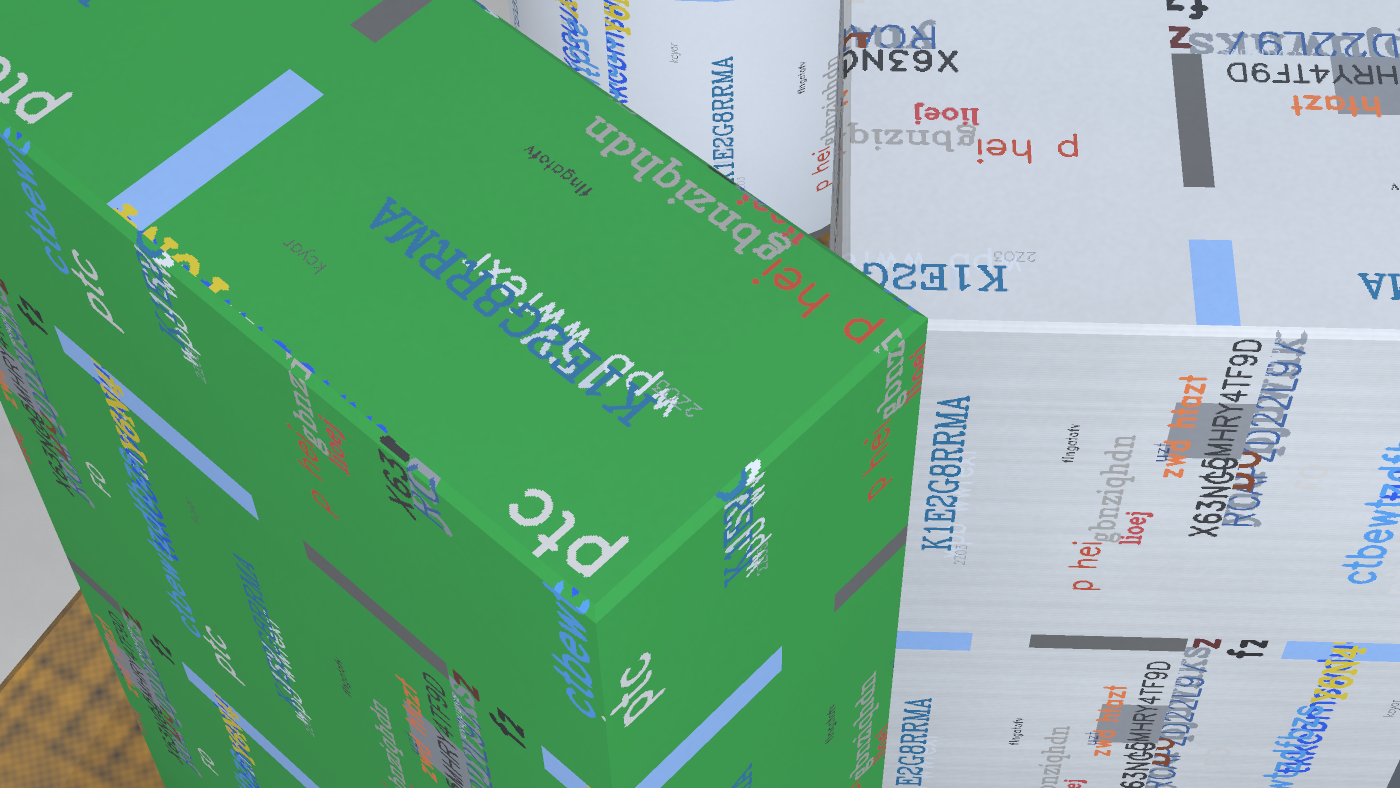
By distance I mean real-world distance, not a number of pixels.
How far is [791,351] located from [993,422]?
0.232ft

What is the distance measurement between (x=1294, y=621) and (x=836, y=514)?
10.4cm

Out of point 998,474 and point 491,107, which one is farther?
point 998,474

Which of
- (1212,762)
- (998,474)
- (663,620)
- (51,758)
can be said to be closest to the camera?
(663,620)

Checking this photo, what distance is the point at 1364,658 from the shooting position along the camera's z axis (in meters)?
0.30

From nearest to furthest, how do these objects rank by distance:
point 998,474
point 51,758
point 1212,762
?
point 998,474 → point 1212,762 → point 51,758

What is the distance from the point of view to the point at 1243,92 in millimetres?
263

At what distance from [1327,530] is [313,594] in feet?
0.37

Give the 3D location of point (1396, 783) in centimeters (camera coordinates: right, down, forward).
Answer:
(9.9, 5.5, 35.7)

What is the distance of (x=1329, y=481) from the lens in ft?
0.87

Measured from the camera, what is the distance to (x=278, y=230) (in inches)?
7.90

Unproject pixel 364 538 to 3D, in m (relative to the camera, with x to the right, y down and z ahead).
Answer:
(-0.028, 0.012, 0.207)

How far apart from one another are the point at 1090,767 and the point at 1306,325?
3.74 inches

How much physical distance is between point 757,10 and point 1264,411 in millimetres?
128

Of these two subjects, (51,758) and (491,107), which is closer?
(491,107)

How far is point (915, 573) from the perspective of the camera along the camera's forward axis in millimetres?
285

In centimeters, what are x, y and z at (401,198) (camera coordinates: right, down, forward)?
(-2.4, -1.6, 20.2)

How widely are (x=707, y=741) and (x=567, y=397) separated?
3.8cm

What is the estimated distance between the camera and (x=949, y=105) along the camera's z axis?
26.3cm

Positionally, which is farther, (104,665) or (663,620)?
(104,665)

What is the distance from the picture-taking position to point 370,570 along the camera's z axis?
21.2cm

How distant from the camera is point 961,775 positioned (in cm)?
32.6

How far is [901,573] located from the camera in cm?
22.7
